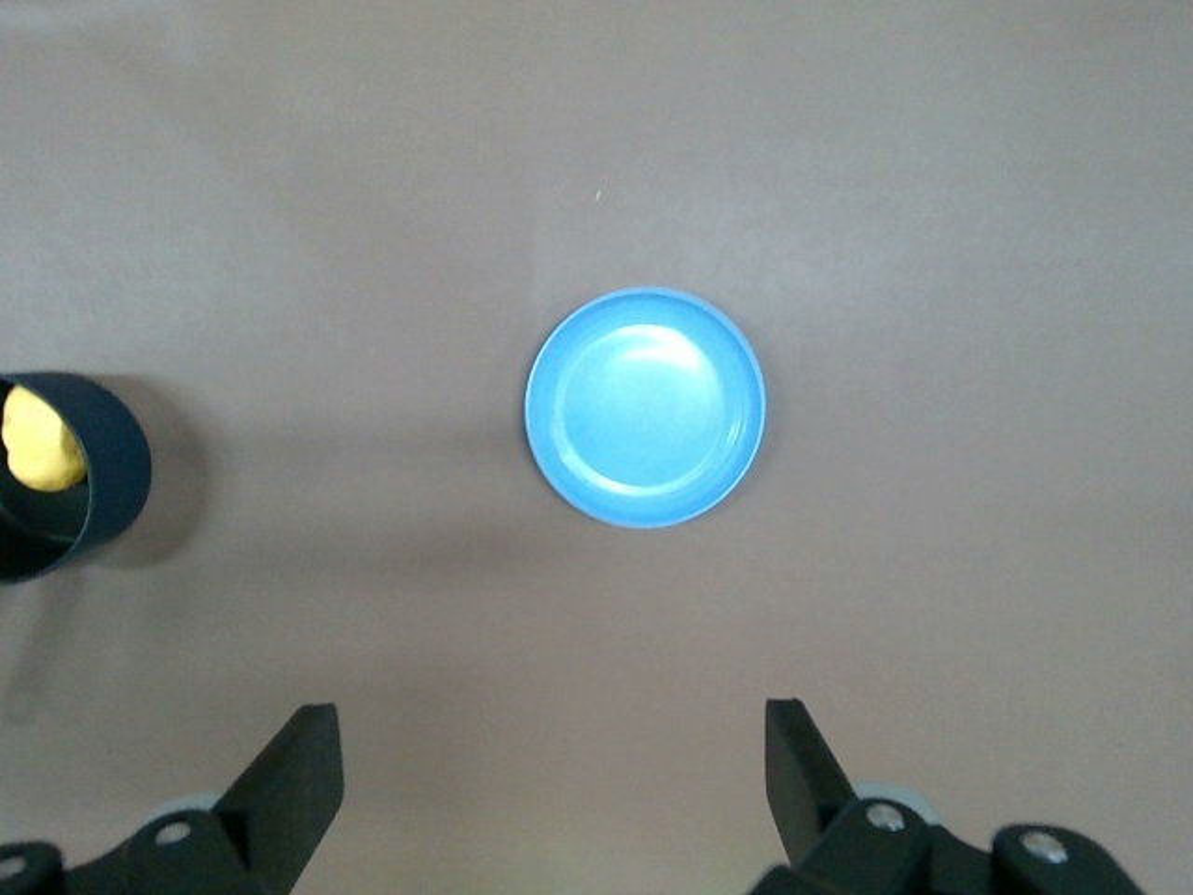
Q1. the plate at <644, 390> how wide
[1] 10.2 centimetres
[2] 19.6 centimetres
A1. [2] 19.6 centimetres

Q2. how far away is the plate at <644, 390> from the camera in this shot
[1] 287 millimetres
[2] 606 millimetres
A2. [2] 606 millimetres

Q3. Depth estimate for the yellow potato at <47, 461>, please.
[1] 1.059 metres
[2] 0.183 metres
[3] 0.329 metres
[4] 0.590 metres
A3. [4] 0.590 metres

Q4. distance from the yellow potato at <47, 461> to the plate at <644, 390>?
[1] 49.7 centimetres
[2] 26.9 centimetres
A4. [1] 49.7 centimetres

